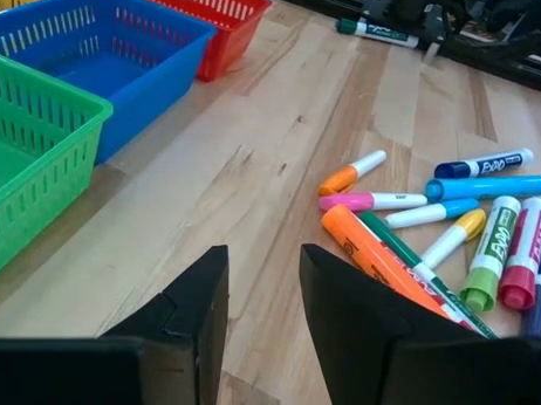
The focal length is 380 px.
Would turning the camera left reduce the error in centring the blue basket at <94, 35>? yes
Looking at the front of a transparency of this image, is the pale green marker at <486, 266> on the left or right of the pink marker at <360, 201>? right
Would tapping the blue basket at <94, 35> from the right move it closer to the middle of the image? no
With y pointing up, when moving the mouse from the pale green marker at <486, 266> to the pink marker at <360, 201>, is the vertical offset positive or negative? positive
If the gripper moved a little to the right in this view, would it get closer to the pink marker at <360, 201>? yes
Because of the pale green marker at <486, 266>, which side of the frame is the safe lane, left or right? left
